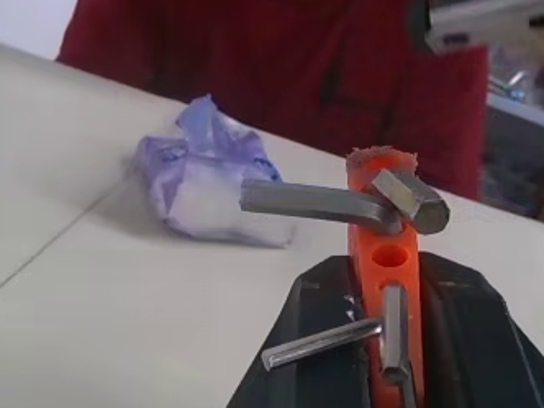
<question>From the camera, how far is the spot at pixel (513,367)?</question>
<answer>about 65 millimetres</answer>
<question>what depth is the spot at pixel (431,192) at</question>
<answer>about 82 millimetres</answer>
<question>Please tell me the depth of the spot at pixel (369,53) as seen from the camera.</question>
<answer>about 727 millimetres</answer>
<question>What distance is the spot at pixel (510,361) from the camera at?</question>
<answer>about 66 millimetres</answer>
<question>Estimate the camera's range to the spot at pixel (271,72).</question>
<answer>about 755 millimetres</answer>
